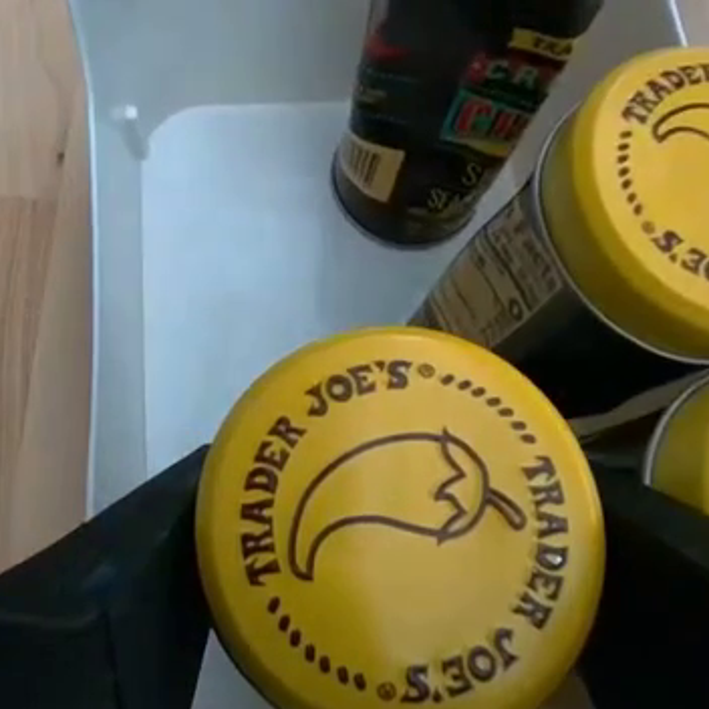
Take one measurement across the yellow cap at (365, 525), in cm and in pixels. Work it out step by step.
Real span ~ 4.4 cm
Endpoints: (198, 525), (601, 525)
Span in the image = 601 - 198 = 403 px
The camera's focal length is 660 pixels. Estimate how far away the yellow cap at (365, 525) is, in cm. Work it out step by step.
Depth = focal length * real span / span in the image = 660 * 4.4 / 403 = 7.2 cm
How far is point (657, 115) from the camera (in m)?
0.09
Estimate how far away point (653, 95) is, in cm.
9.2
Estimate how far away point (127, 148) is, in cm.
20.1
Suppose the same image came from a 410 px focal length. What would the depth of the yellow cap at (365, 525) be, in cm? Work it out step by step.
Depth = focal length * real span / span in the image = 410 * 4.4 / 403 = 4.5 cm
